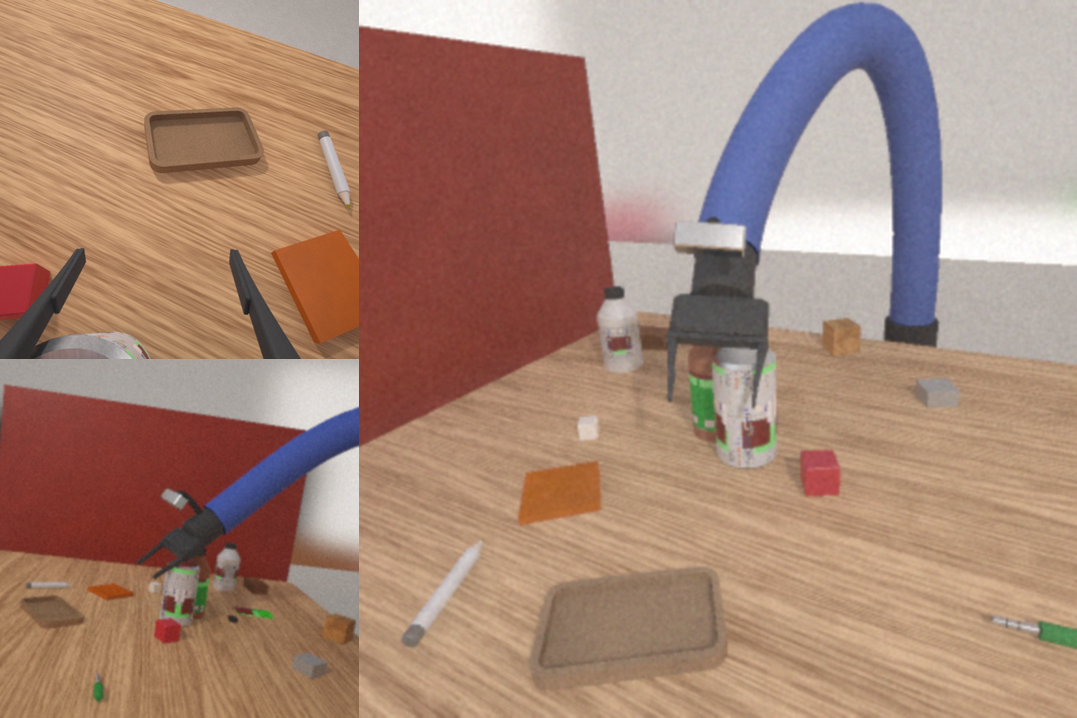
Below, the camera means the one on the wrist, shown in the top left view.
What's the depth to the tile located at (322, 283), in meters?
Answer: I'd estimate 0.222 m.
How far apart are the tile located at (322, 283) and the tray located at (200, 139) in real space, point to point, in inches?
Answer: I get 7.5 in.
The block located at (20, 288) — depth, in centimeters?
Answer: The block located at (20, 288) sits about 17.4 cm away.
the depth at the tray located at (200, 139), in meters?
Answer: Maybe 0.301 m.
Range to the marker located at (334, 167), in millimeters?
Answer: Somewhere near 290 mm.
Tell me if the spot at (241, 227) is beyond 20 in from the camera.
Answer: no
